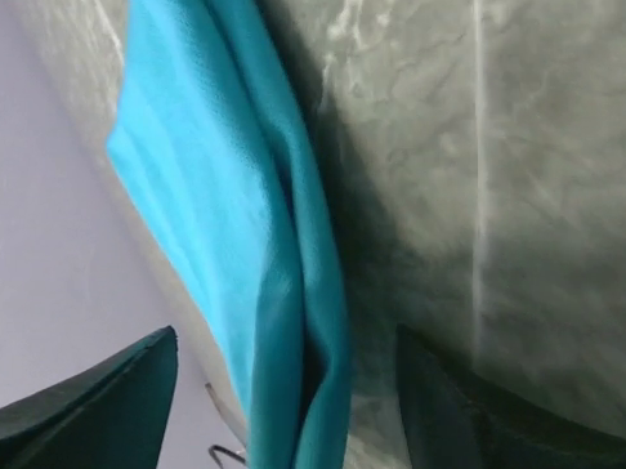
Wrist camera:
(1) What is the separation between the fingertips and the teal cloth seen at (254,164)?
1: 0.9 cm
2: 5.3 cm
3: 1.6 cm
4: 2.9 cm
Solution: 2
